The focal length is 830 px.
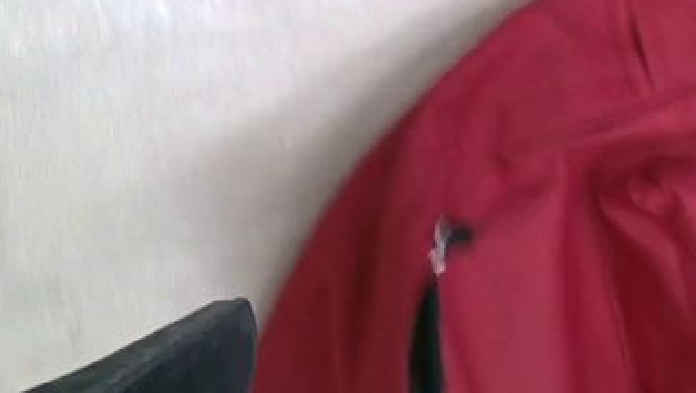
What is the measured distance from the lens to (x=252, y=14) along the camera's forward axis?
11.27 inches

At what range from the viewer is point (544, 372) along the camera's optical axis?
29.6 cm

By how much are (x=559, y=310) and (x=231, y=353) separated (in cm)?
18.2

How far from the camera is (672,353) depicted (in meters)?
0.323

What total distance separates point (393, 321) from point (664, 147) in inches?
5.51

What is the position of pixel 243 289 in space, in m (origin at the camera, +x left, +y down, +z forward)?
(0.035, 0.033, 0.306)

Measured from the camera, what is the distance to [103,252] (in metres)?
0.286

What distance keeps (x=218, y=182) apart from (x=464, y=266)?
0.088m

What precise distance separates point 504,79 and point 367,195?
0.214 feet

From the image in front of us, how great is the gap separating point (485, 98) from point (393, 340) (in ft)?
0.304

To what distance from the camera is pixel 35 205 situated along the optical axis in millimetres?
275

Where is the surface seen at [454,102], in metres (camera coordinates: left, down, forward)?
(-0.037, -0.033, 0.283)

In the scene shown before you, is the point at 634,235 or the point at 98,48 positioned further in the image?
the point at 634,235

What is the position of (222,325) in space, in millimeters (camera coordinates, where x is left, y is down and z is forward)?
(19, 20, 139)

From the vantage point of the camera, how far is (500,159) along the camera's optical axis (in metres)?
0.290

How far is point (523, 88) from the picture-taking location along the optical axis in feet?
0.970

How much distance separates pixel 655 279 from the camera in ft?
1.038

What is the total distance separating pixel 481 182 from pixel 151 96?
110 mm

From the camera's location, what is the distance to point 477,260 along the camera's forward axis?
0.279 metres
